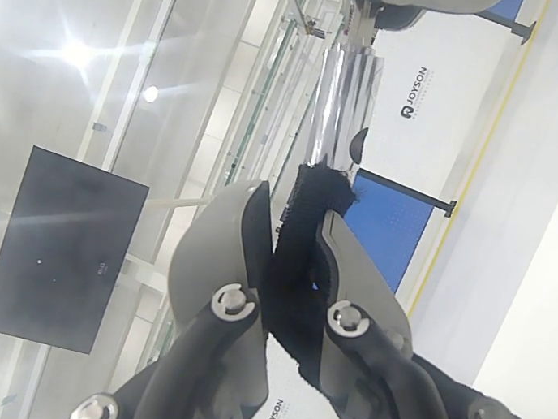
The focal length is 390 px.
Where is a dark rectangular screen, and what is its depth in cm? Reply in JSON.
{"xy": [62, 250], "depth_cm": 306.3}
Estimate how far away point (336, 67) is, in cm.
11.0
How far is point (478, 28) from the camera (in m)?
2.979
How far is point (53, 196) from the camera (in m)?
2.988
